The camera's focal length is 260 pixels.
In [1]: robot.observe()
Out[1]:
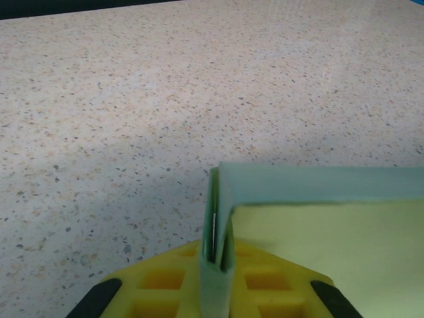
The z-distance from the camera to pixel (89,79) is 25 centimetres.
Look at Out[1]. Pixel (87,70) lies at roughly 26 centimetres from the camera.
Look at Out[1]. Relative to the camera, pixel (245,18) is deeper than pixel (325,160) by 17 centimetres.
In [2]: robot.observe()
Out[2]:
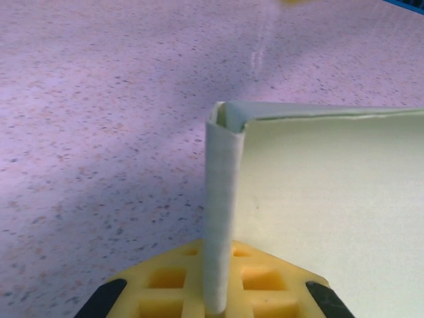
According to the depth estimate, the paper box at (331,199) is 9 centimetres from the camera.
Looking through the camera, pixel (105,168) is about 17 centimetres away.
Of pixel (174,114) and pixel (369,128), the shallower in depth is pixel (369,128).
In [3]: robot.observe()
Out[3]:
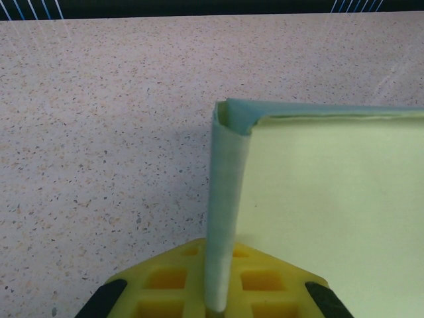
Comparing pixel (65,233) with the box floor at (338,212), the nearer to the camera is the box floor at (338,212).
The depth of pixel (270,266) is 7 centimetres.
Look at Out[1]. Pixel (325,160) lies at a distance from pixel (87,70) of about 25 centimetres.
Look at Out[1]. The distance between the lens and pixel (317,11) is 43 centimetres.
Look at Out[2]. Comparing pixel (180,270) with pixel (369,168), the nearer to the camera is pixel (180,270).
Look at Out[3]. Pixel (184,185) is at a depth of 25 centimetres.
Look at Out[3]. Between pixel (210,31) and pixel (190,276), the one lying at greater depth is pixel (210,31).
